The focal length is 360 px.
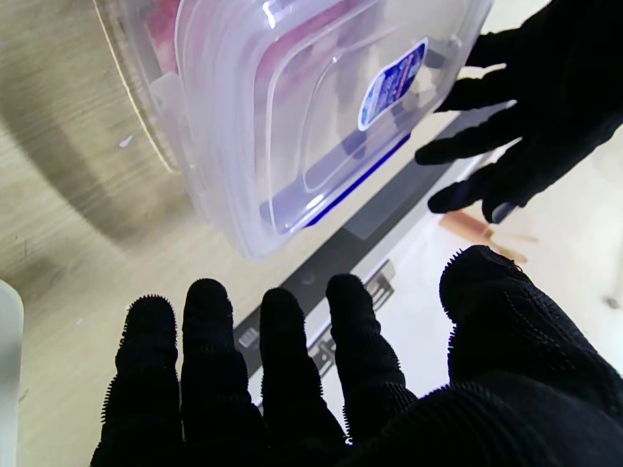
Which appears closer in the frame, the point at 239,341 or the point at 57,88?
the point at 57,88

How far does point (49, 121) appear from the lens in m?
0.14

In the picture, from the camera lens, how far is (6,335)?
0.14 meters

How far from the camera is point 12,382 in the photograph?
156 mm

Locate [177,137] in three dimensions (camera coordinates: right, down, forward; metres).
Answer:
(-0.073, -0.053, 0.197)

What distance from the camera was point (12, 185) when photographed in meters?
0.15

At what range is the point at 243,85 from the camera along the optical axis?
103 mm

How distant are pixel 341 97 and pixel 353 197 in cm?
37.0

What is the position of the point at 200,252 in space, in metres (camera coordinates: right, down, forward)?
(-0.090, 0.016, 0.293)

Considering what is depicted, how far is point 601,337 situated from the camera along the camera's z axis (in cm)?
51.4

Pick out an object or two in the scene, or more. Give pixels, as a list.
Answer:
- clear lid (314, 97)

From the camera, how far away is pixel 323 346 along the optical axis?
1.617 feet

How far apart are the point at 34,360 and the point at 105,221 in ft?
0.36

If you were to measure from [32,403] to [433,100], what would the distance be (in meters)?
0.34

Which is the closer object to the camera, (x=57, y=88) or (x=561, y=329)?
(x=561, y=329)

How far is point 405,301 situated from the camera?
0.53 metres

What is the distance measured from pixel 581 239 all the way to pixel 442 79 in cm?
59.8

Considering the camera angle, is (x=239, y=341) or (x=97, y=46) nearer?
(x=97, y=46)
